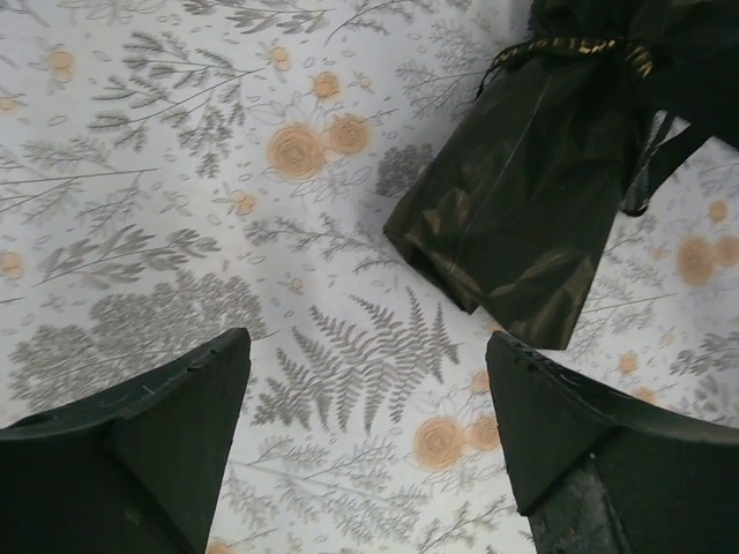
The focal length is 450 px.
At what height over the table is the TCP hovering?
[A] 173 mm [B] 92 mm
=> A
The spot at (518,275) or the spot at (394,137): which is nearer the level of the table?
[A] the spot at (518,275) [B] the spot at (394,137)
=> B
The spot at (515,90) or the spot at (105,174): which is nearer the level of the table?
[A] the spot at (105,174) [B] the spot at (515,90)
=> A
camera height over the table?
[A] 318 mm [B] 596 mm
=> A
